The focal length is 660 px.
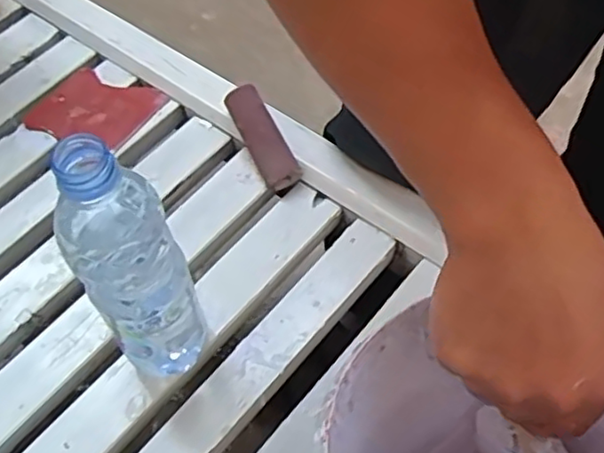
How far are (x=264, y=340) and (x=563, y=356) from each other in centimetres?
30.3

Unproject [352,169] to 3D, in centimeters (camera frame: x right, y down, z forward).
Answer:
(4.4, -5.1, 59.1)

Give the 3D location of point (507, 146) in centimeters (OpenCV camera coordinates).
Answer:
(7.5, -2.9, 24.6)

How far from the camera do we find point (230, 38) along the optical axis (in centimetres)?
131.7

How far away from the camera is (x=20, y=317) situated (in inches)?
21.26

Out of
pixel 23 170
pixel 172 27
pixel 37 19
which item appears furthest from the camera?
pixel 172 27

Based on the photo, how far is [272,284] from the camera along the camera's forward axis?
56.4 centimetres

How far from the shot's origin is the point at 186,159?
63.7 centimetres

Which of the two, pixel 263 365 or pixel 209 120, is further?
pixel 209 120

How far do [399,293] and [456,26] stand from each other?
0.322m

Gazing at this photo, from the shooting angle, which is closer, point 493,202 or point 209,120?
point 493,202

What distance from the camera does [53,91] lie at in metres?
0.685

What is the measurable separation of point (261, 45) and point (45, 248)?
0.840m

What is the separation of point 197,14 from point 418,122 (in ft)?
3.951

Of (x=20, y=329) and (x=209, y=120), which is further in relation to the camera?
(x=209, y=120)

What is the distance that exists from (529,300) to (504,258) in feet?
0.061

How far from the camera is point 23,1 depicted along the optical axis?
77.9 centimetres

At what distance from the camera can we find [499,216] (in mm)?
245

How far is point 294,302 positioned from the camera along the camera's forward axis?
1.791ft

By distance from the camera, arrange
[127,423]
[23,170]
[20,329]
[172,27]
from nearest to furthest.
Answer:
1. [127,423]
2. [20,329]
3. [23,170]
4. [172,27]

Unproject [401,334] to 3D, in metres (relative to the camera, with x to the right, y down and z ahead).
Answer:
(0.051, 0.056, 0.341)

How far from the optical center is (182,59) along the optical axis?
677 millimetres

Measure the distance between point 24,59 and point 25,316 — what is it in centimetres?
32.7
